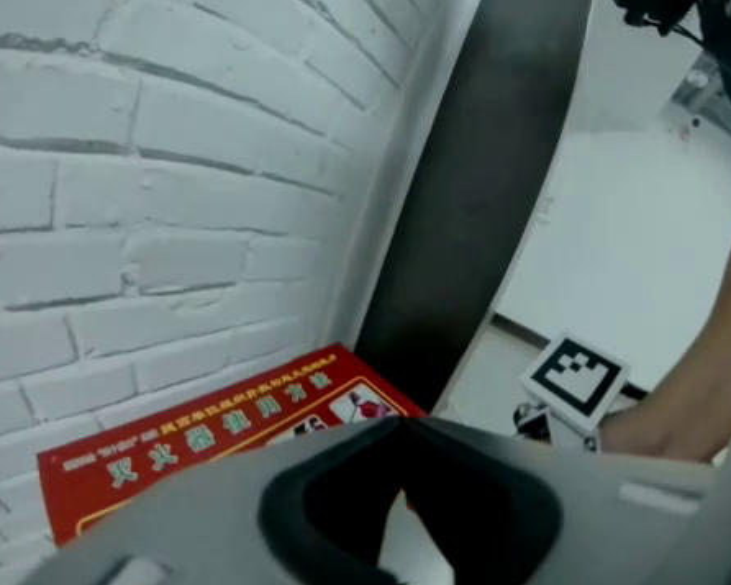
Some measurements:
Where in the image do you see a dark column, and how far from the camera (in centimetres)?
(487, 126), 31.4 centimeters
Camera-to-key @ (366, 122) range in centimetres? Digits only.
key not visible
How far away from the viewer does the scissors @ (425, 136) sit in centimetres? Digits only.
scissors not found
